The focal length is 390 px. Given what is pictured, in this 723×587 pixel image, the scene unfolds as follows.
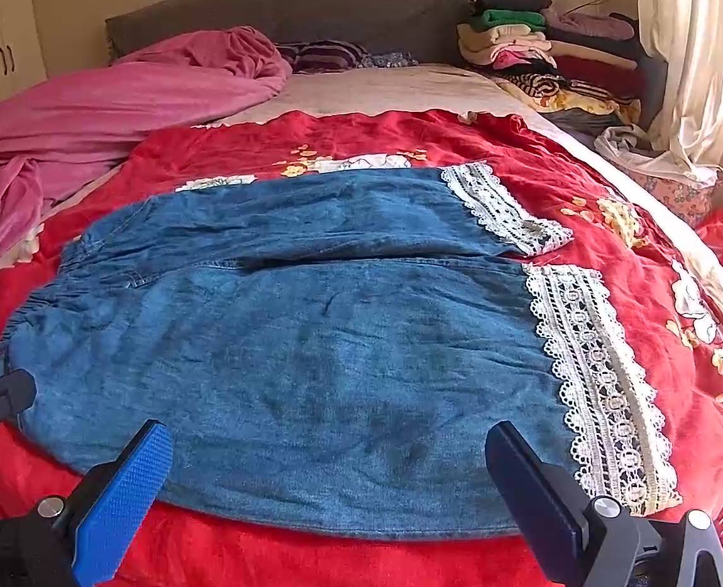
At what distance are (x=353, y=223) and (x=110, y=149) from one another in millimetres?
659

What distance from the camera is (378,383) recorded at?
0.220 m

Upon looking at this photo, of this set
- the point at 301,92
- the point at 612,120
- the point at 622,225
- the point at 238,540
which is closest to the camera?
the point at 238,540

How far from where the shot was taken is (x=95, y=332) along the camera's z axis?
0.240 meters

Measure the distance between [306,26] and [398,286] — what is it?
2.064 metres

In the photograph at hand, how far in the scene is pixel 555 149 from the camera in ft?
1.947

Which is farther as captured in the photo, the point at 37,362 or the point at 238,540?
the point at 37,362

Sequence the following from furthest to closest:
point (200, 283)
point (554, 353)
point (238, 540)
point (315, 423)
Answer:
1. point (200, 283)
2. point (554, 353)
3. point (315, 423)
4. point (238, 540)

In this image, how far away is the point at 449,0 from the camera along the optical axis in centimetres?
163.9

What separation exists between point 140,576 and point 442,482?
0.576 ft

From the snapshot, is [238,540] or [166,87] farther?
[166,87]

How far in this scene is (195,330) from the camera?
24.9 cm

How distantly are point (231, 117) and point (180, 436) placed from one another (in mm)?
931

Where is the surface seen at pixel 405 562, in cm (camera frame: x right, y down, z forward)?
(2.5, 13.1, 15.5)

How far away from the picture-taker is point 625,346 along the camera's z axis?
22.2 centimetres

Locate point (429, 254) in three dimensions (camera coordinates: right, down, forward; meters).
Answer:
(0.055, -0.032, 0.311)

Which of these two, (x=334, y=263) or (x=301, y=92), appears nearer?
(x=334, y=263)

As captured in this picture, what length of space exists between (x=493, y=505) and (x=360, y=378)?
0.347ft

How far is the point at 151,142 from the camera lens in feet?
2.209

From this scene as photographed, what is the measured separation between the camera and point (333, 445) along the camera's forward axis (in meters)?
0.191

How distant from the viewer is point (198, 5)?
163.3 cm

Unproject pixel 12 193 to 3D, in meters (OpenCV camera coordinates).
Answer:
(-0.625, -0.199, 0.467)

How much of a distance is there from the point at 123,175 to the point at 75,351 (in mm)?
484
